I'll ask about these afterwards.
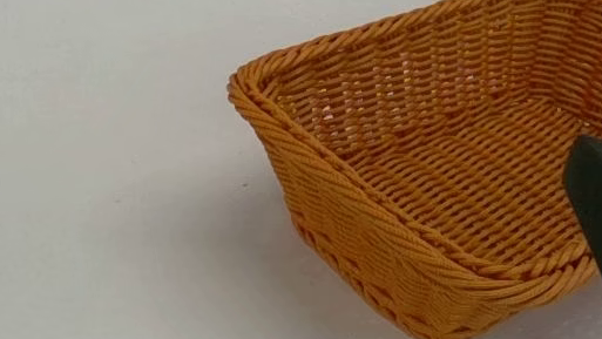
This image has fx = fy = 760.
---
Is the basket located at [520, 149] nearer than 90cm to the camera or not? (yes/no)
yes
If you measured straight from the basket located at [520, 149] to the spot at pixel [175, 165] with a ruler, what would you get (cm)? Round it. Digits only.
22
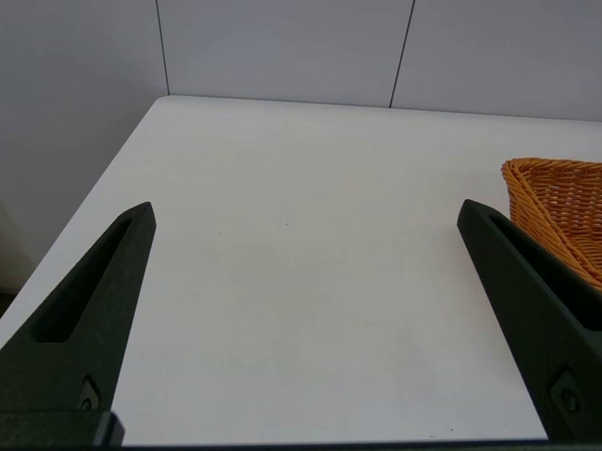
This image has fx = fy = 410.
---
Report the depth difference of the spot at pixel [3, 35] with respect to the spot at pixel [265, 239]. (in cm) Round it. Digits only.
16
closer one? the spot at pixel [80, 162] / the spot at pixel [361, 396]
spot at pixel [361, 396]
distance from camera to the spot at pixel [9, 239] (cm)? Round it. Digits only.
87
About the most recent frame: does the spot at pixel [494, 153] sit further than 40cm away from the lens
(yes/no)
yes
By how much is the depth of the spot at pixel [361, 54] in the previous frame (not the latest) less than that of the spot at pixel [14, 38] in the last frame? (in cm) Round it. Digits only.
14
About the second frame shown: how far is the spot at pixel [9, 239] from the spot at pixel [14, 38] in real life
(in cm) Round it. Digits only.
47
